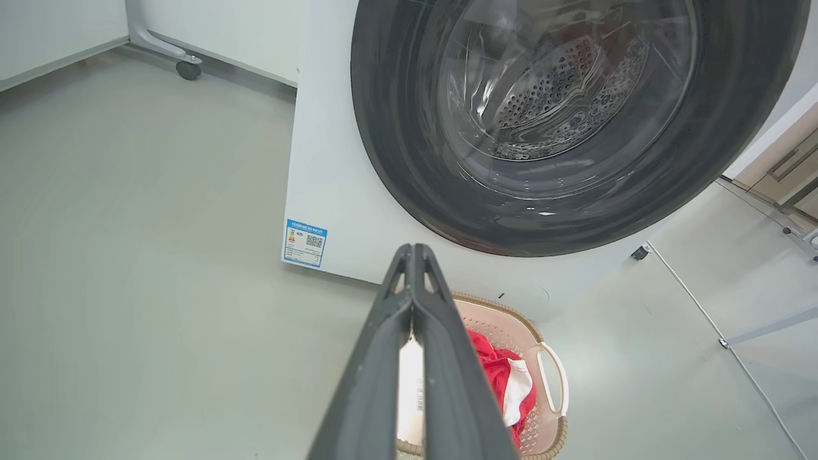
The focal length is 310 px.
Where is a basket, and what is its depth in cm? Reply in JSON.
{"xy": [493, 320], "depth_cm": 56.3}
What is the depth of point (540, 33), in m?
0.366
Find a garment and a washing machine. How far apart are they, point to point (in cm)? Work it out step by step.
Garment: at (503, 366), depth: about 47.4 cm
Washing machine: at (518, 125), depth: about 45.4 cm
Offset across the image: about 36.0 cm
Depth offset = 47.4 - 45.4 = 2.0 cm
Total distance = sqrt(offset across the image^2 + depth offset^2) = sqrt(36.0^2 + 2.0^2) = 36.1 cm
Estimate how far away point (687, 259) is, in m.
1.480
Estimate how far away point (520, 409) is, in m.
0.454
